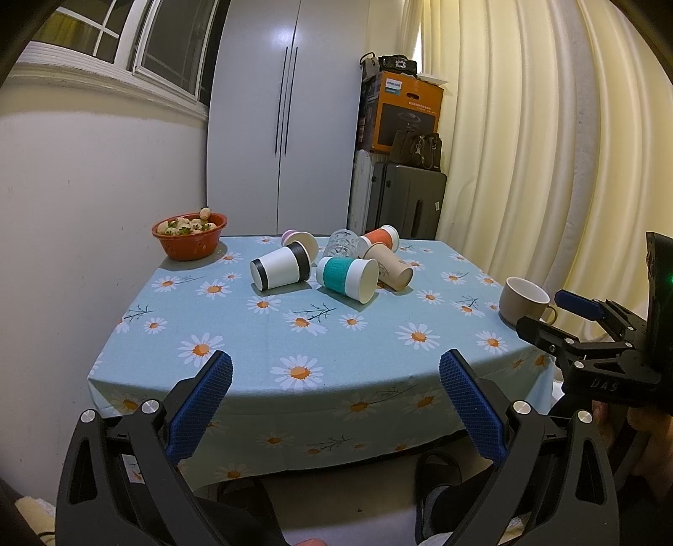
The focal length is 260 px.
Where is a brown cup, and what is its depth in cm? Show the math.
Location: (396, 274)
Edge pixels: (368, 249), (407, 284)
Span in the image = sqrt((407 - 368)^2 + (284 - 249)^2) = 52 px
Real span ≈ 10.1 cm
Distance = focal length * real span / span in the image = 260 * 10.1 / 52 = 50.5 cm
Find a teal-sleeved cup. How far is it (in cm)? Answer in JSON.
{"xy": [351, 277], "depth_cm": 40.6}
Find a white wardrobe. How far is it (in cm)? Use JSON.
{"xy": [286, 84], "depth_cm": 129.9}
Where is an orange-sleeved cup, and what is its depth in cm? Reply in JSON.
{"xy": [386, 234], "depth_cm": 59.5}
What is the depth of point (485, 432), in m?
0.066
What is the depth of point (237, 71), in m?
1.173
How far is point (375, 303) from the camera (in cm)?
44.2
